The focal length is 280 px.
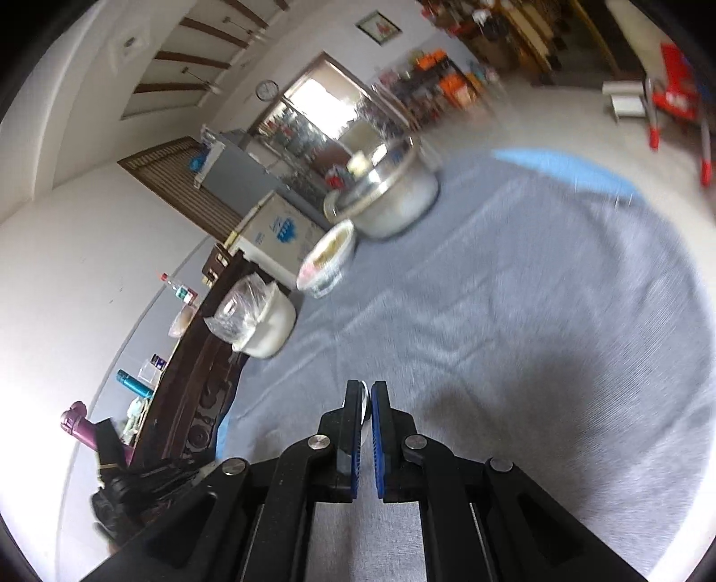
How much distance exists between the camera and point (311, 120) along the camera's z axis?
3.701 metres

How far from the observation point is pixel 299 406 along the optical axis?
0.394m

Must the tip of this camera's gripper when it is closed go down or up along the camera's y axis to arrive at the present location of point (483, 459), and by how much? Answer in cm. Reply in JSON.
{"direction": "down", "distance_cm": 6.8}

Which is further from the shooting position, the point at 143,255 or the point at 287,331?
the point at 143,255

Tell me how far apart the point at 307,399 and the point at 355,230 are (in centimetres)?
36.4

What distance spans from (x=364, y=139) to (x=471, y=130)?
254.9 cm

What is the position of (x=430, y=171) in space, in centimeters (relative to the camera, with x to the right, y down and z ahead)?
(11.8, -25.2, 42.4)

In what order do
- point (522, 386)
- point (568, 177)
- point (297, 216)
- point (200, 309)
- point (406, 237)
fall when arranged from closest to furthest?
point (522, 386) → point (568, 177) → point (406, 237) → point (200, 309) → point (297, 216)

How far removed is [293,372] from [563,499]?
443 mm

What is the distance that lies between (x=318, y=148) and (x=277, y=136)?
734 millimetres

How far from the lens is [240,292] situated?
1.746ft

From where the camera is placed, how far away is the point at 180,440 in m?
0.490

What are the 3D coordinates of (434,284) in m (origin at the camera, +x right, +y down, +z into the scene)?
(0.087, -0.038, 0.323)

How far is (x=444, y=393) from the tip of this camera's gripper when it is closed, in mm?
127

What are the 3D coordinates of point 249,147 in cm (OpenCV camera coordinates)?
(-130.7, -195.7, 255.9)

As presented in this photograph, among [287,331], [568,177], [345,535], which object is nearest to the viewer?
[345,535]

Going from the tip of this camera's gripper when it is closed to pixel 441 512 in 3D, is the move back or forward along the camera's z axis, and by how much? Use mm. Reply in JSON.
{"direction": "back", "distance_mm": 78}

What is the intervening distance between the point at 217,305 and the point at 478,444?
826 mm

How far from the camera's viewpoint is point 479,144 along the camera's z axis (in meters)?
1.828

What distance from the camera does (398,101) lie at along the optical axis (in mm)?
3192

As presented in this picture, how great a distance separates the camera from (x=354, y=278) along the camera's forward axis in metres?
0.505

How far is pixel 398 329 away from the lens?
328 mm

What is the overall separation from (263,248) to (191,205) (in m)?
1.403

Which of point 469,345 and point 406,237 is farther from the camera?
point 406,237

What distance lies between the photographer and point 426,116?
10.614 feet

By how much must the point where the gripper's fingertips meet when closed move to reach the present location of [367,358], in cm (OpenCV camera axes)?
(0.5, 1.7, 21.3)

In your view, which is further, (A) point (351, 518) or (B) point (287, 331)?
(B) point (287, 331)
